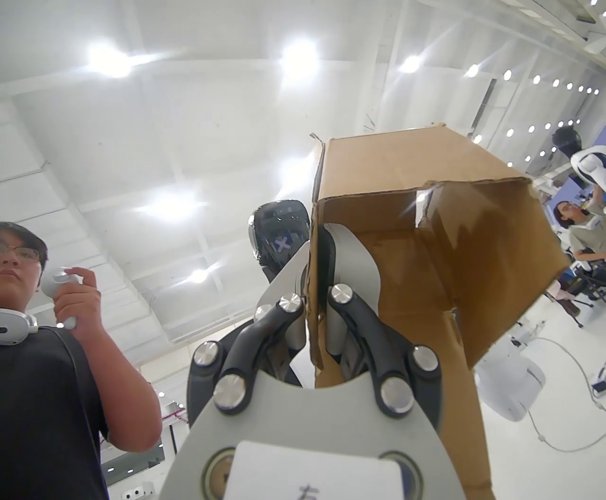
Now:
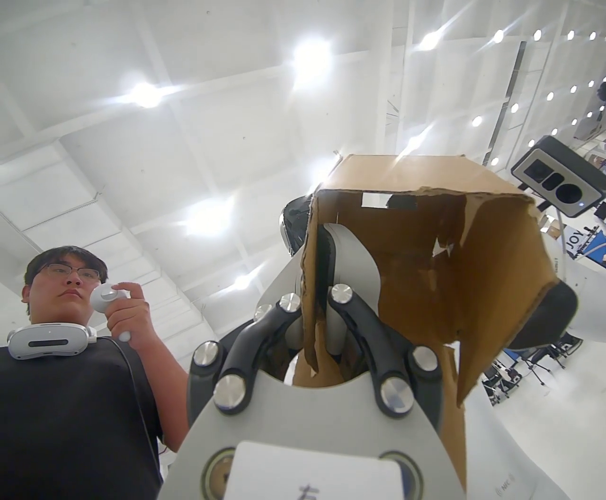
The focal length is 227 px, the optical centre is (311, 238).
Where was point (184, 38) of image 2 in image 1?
[168, 11]
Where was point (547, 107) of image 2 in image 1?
[506, 142]
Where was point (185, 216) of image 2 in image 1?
[143, 200]
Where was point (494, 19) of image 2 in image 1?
[471, 54]
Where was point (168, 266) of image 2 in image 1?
[119, 252]
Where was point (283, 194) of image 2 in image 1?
[253, 190]
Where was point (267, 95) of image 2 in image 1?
[249, 87]
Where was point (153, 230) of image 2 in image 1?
[106, 210]
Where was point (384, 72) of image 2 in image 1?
[366, 86]
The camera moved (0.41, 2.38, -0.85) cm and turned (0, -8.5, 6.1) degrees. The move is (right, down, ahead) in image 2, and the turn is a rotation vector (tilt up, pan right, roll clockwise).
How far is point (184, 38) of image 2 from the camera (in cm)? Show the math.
In image 1: (168, 11)
Lens distortion: too large to triangulate
Depth ≈ 274.5 cm
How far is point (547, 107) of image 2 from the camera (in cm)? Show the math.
In image 1: (506, 142)
Lens distortion: too large to triangulate
Depth ≈ 454.4 cm
